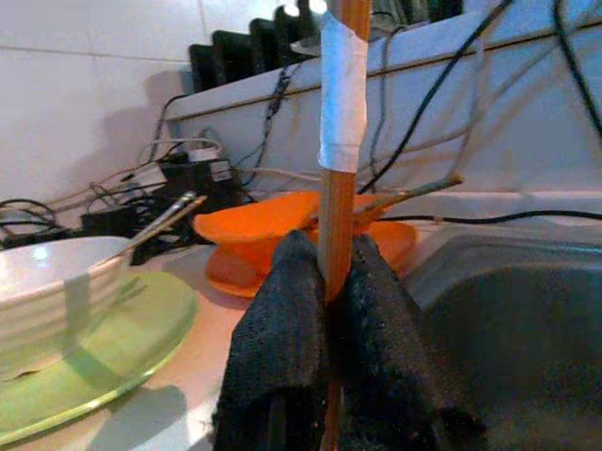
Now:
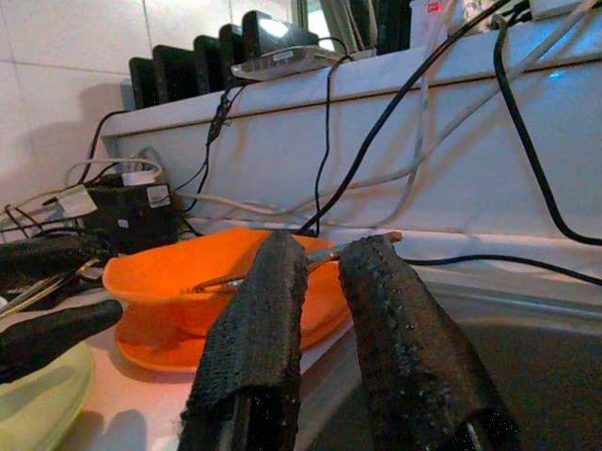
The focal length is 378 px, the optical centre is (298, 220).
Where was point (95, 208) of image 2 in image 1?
[166, 182]
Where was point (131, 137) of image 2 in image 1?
[193, 119]
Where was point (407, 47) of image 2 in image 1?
[460, 13]
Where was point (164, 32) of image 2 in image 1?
[218, 19]
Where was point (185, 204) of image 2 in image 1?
[245, 178]
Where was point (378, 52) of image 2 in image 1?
[432, 20]
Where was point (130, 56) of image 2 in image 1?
[189, 44]
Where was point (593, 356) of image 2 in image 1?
out of view
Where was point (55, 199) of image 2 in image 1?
[132, 176]
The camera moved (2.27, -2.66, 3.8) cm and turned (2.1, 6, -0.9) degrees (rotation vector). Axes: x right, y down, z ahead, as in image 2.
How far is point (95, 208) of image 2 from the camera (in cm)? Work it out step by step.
In image 1: (166, 182)
Lens distortion: small
Without the rotation = (166, 182) rotated by (-2.1, -6, 0.9) degrees = (121, 192)
Shift in x = 121 - 95 = 26 px
Pixels from centre = 121 - 298 = -177 px
Depth = (focal length · move right - pixels from centre · move ahead) / shift = (378 · 2.27 - (-177) · 3.8) / 26 = (858.06 - (-672.6)) / 26 = 1530.66 / 26 = 58.9 cm
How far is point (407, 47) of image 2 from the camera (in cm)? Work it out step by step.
In image 1: (460, 13)
Lens distortion: small
Without the rotation = (460, 13) rotated by (-2.1, -6, 0.9) degrees = (415, 40)
Shift in x = 415 - 407 = 8 px, too small to triangulate
Depth by eye ≈ 42.8 cm
